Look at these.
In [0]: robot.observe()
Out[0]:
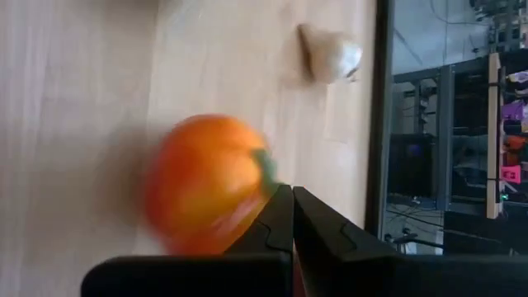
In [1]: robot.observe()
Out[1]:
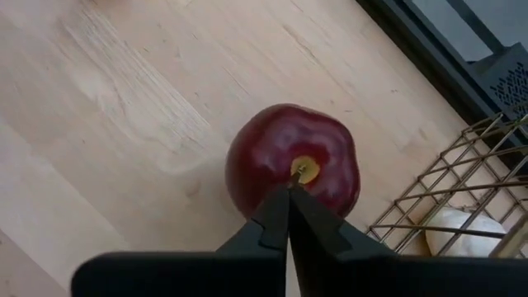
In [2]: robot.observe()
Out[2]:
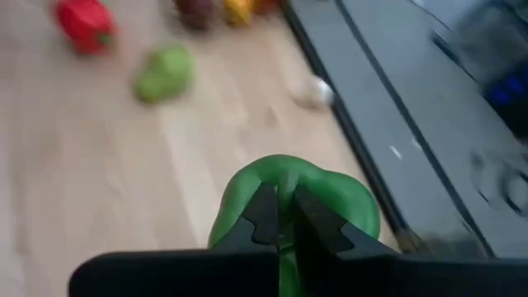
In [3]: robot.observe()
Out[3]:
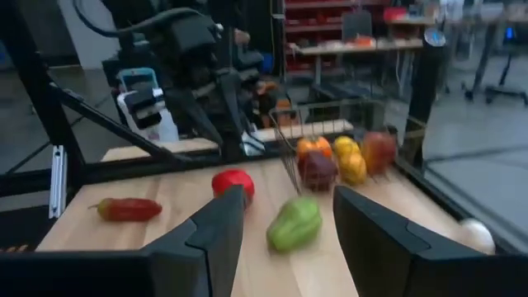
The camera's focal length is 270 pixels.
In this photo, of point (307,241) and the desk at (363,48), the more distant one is the desk at (363,48).
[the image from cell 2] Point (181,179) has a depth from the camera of 0.40m.
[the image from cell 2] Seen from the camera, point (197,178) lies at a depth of 0.40m.
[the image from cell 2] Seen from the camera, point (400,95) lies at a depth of 1.79m.
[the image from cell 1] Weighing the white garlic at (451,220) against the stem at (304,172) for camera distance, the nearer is the stem.
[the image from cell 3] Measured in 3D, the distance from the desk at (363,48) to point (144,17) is 3.35m.
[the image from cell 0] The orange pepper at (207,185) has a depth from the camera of 0.11m.
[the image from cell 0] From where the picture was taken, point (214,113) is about 0.19m away.
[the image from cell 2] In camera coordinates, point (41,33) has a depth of 0.44m.
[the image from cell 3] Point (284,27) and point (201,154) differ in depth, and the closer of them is point (201,154).
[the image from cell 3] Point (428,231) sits 0.07m from the camera.
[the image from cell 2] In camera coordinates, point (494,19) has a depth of 2.12m.
